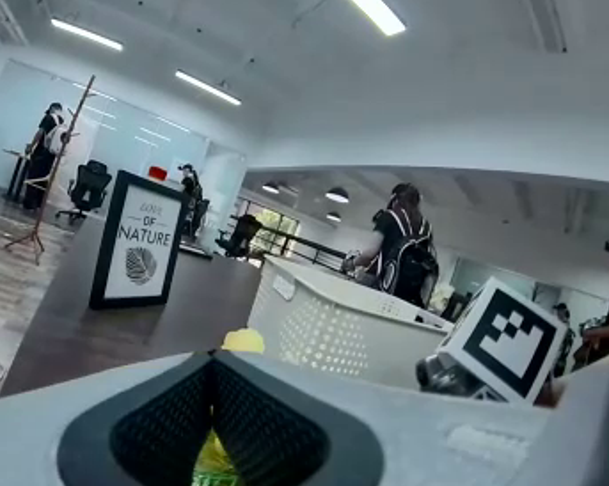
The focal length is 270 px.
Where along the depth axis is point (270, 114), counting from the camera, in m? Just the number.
5.12
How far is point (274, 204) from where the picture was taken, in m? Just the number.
5.30
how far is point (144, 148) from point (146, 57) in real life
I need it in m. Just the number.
1.77
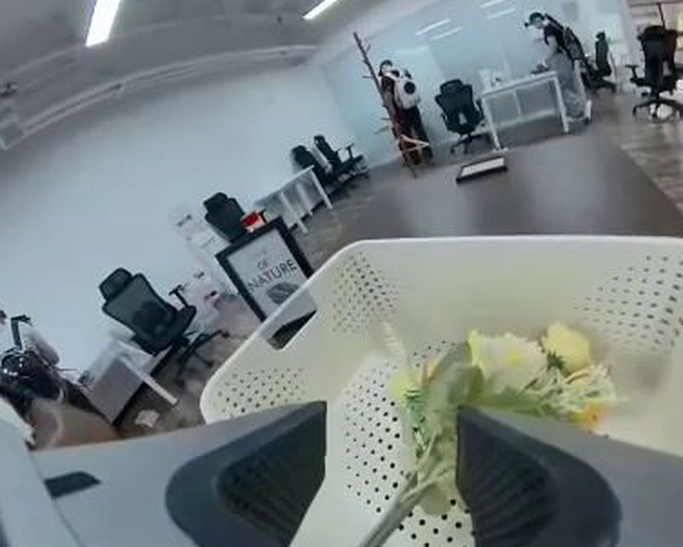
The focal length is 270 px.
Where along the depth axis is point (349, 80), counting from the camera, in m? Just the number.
4.55
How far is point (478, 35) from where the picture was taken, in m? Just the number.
2.96
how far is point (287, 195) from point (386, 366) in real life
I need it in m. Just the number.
4.30
